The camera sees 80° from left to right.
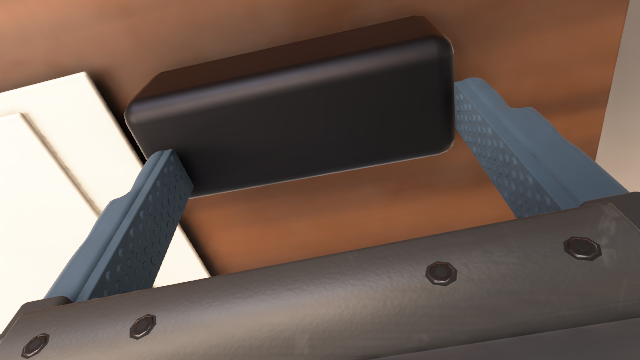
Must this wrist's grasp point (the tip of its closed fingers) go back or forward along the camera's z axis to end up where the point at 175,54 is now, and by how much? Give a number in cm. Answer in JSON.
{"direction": "forward", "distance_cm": 2.4}

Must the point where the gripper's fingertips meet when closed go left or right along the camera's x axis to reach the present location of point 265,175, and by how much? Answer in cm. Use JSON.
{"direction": "left", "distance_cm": 2.0}

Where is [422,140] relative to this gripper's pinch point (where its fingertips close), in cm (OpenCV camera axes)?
(4.3, 0.1, -0.1)

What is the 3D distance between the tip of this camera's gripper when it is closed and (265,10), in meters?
0.062

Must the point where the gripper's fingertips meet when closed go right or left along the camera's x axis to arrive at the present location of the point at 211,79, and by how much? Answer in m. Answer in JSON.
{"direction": "left", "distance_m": 0.039}

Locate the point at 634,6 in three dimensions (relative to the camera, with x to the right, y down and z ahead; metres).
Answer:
(0.518, -0.286, 0.624)

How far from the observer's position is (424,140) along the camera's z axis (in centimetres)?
15.0

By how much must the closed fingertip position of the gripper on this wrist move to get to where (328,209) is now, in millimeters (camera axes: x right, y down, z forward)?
(8, 35, 78)

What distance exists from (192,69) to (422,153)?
0.104 m

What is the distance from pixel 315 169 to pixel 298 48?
50 mm

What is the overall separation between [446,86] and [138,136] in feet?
0.394

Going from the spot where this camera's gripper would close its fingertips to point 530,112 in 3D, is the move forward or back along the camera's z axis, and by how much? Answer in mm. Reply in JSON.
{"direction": "back", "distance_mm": 42}

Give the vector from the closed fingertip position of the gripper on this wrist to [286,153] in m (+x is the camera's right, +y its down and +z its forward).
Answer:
(-0.011, 0.006, 0.002)

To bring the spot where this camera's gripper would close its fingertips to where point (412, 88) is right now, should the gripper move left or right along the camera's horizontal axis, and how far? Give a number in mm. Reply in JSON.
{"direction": "right", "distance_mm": 36}

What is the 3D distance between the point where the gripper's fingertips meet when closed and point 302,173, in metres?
0.017

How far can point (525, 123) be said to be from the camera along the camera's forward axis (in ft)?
0.348

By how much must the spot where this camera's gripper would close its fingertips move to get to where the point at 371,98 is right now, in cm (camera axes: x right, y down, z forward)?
(2.2, -1.3, -1.2)

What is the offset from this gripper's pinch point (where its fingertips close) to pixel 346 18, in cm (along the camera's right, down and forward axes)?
(1.4, -5.4, 1.5)

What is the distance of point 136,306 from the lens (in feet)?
0.226

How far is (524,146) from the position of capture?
99 millimetres
